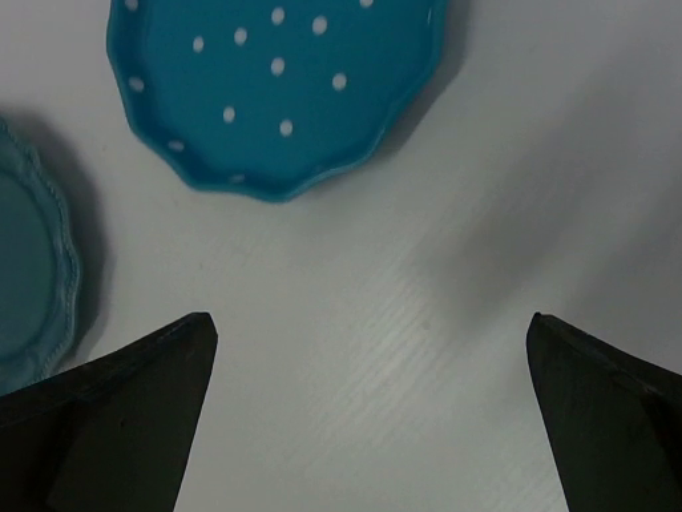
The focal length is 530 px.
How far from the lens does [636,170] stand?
0.709ft

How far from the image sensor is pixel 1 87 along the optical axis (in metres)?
0.367

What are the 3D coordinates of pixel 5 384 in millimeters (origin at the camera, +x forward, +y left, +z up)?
(357, 223, -86)

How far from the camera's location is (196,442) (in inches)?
12.44

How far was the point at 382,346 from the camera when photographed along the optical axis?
0.266m

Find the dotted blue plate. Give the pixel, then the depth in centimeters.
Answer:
(278, 57), 27.7 centimeters

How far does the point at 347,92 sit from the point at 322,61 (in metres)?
0.022

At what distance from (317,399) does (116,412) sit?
194mm

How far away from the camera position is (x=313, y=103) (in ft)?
0.891

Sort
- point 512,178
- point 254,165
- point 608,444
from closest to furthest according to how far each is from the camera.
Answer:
point 608,444 < point 512,178 < point 254,165

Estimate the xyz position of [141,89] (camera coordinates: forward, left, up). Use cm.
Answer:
(30.5, 11.4, 9.6)

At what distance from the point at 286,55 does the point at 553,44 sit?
5.23 inches

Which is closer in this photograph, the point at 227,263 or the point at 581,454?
the point at 581,454

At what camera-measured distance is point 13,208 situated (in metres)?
0.351

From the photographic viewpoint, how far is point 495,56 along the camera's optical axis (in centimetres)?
23.7

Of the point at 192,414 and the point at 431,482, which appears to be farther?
the point at 431,482

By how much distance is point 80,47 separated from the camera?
1.105 feet

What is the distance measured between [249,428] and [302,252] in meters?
0.107

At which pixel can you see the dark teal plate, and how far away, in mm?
(0,256), 360 mm
